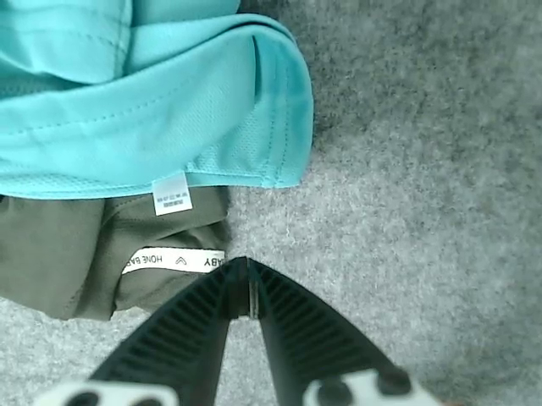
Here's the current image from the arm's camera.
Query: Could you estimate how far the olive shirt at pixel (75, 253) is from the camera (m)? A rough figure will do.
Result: 0.15 m.
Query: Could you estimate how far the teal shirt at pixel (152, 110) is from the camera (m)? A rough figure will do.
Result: 0.12 m.
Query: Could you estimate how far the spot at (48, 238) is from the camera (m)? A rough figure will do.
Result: 0.15 m.
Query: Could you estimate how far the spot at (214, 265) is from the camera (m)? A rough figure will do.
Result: 0.17 m.
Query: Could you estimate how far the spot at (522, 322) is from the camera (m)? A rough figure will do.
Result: 0.20 m.
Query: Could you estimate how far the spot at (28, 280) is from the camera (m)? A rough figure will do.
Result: 0.15 m.
